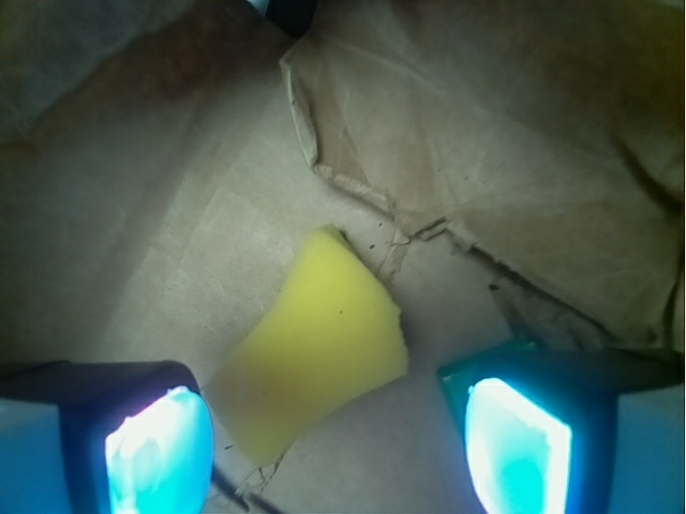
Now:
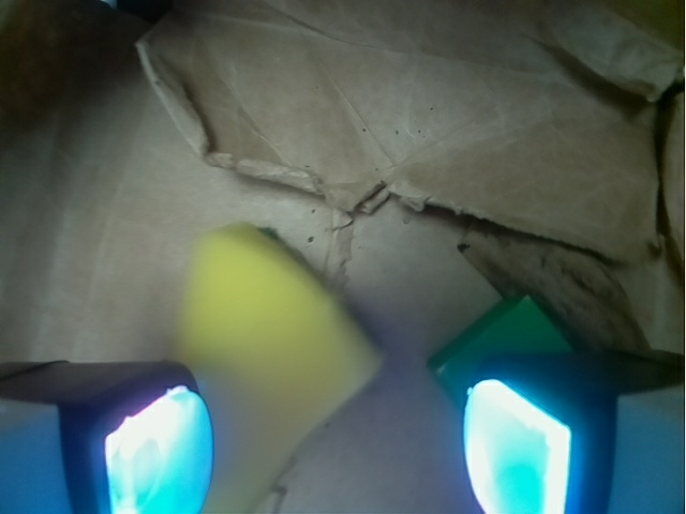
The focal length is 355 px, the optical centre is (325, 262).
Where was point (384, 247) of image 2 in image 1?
[428, 269]
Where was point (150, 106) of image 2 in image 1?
[272, 106]
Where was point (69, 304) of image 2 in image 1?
[172, 245]
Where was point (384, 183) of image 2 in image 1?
[444, 219]
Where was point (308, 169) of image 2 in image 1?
[386, 193]
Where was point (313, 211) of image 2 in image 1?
[380, 225]
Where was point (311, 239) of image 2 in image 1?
[372, 246]
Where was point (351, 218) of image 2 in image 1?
[409, 239]
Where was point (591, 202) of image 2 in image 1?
[609, 281]
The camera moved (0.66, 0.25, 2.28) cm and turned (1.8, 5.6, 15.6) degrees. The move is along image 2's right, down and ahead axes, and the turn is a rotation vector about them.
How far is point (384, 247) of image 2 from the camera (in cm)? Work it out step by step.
Same point in image 1: (428, 269)
Lens distortion: small
Without the rotation = (428, 269) rotated by (-1.8, -5.6, -15.6) degrees = (391, 257)
Parallax in y = 257 - 247 = 10 px
Pixels from centre = 257 - 262 = -5 px
Depth = (focal length * move down - pixels from centre * move ahead) / parallax = (355 * 0.25 - (-5) * 2.28) / 10 = (88.75 - (-11.4)) / 10 = 100.15 / 10 = 10.0 cm
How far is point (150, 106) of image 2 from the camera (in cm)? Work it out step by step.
Same point in image 1: (272, 106)
Lens distortion: small
Without the rotation = (272, 106) rotated by (-1.8, -5.6, -15.6) degrees = (198, 140)
Parallax in x = 198 - 150 = 48 px
Pixels from centre = 198 - 325 = -127 px
Depth = (focal length * move right - pixels from centre * move ahead) / parallax = (355 * 0.66 - (-127) * 2.28) / 48 = (234.3 - (-289.56)) / 48 = 523.86 / 48 = 10.9 cm
